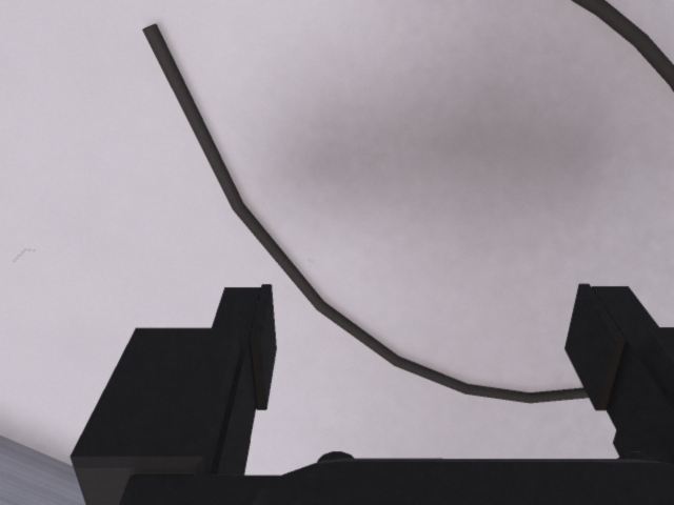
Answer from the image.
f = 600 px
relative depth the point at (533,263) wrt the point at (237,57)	36 millimeters
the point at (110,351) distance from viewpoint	211 millimeters
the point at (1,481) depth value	222 millimeters
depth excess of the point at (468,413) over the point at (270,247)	46 millimeters
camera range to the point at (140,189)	177 millimeters
